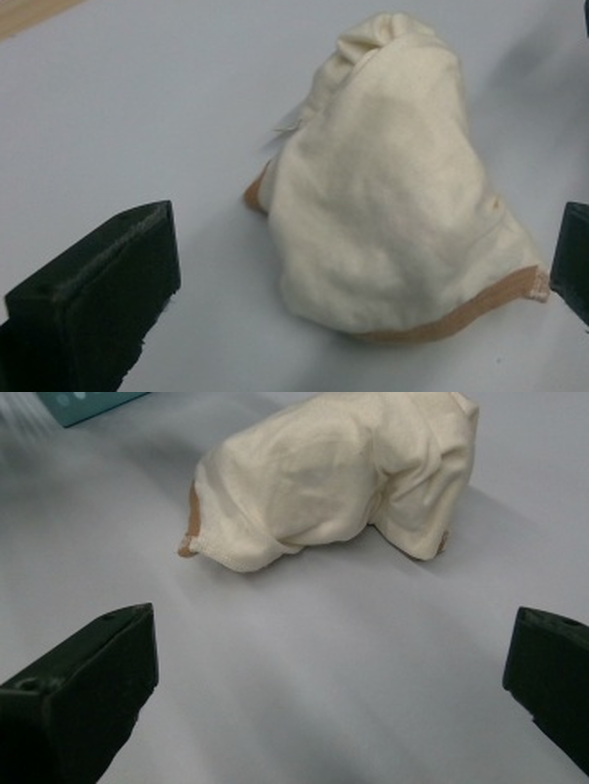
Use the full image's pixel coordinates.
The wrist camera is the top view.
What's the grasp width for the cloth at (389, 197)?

~3.5 inches.

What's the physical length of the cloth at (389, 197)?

~5.1 inches.

